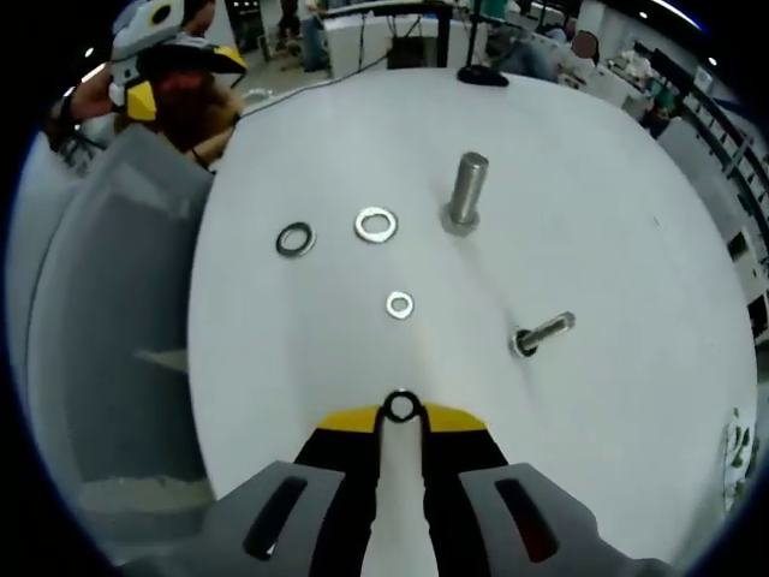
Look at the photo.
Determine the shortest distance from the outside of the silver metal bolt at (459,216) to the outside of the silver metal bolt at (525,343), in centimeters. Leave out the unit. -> 8.5
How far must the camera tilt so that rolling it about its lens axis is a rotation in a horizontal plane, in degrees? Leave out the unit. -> 25
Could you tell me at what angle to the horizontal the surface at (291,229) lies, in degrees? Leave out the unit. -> 0
